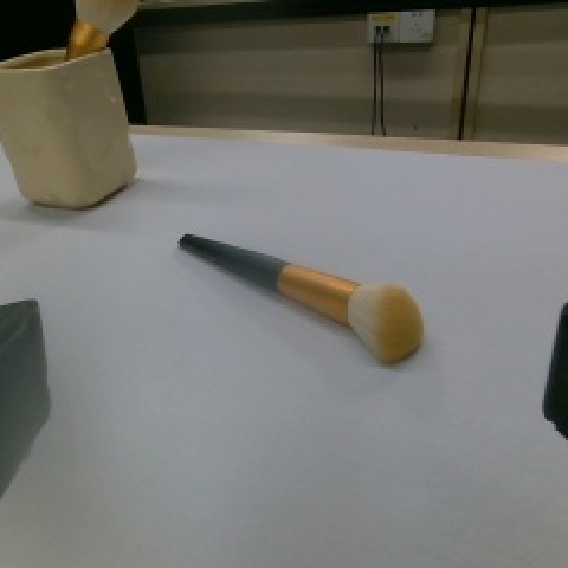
From the image, the width of the cup is estimated at 94 mm.
Measured from the camera, the closer of the makeup brush at (375, 308) and the cup is the makeup brush.
